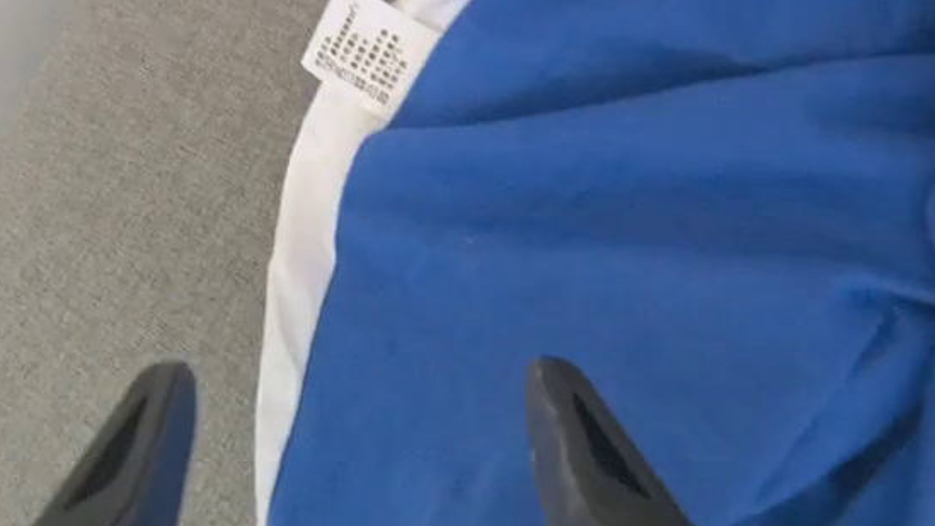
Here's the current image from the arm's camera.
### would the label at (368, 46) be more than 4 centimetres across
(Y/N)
N

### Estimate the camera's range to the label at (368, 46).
About 21.3 centimetres.

